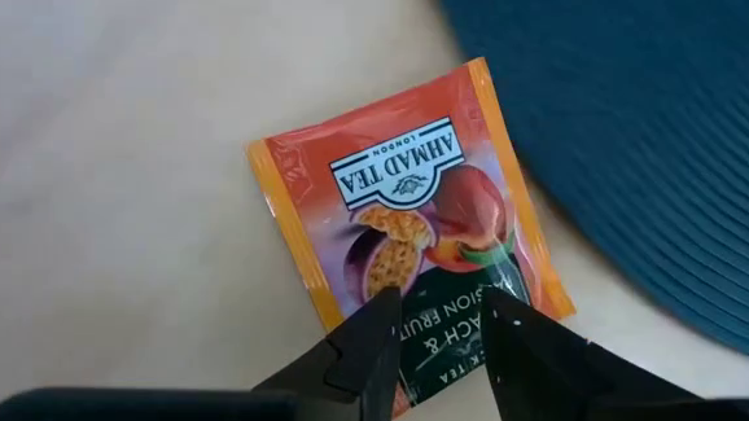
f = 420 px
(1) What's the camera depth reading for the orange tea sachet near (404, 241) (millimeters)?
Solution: 105
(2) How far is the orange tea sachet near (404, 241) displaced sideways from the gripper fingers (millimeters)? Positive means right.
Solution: -6
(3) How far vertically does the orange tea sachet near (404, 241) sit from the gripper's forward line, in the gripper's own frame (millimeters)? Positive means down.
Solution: -17
